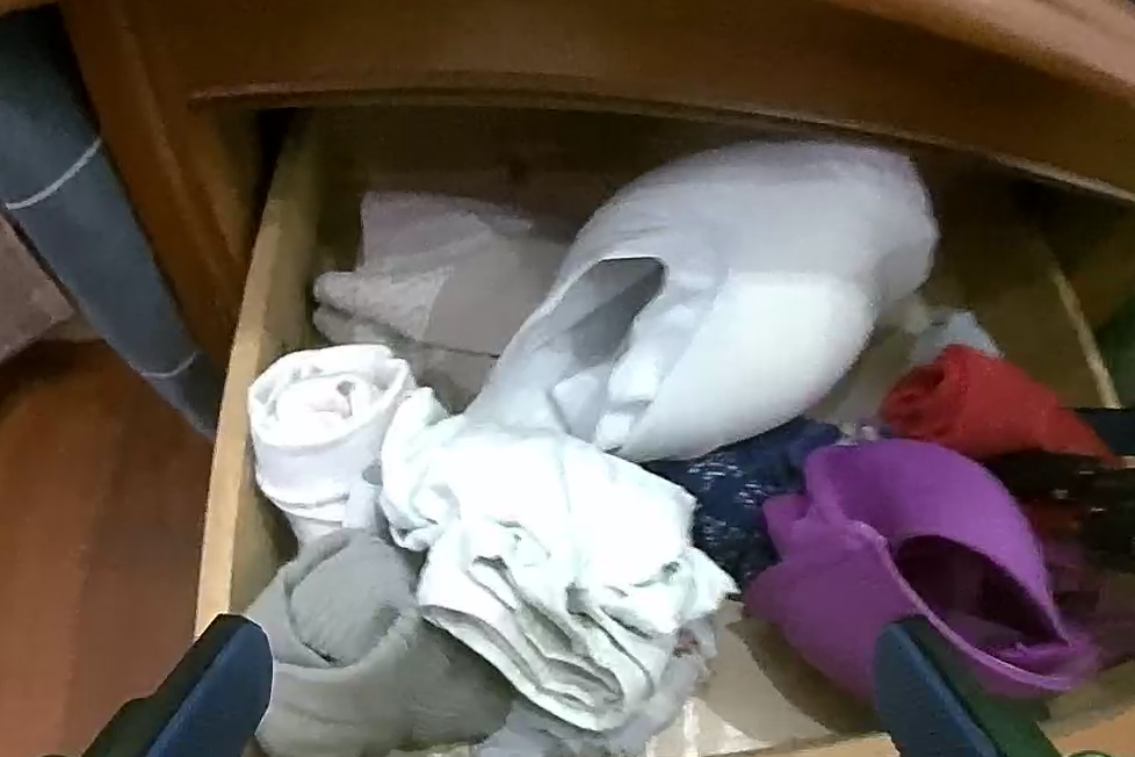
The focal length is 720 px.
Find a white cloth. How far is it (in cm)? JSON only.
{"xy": [727, 288], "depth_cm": 21.9}
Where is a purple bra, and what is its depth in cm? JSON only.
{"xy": [895, 528], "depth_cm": 19.7}
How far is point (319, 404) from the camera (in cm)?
20.6
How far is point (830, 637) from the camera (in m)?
0.204
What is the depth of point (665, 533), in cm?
20.2
